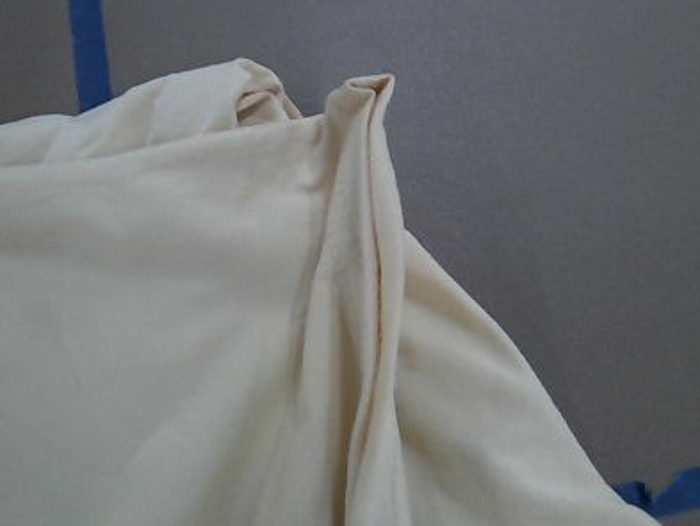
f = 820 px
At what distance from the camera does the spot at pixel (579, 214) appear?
Somewhere near 24.9 cm.
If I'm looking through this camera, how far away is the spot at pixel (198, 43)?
Around 25.4 cm.
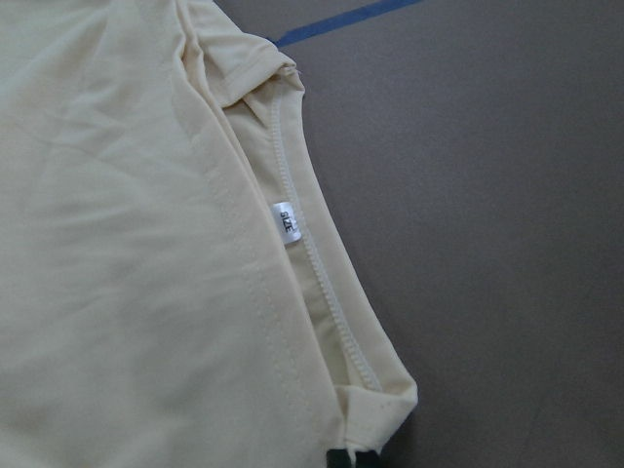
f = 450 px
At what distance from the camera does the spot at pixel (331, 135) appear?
Somewhere near 22.3 cm.
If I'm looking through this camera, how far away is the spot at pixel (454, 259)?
Around 18.8 cm.
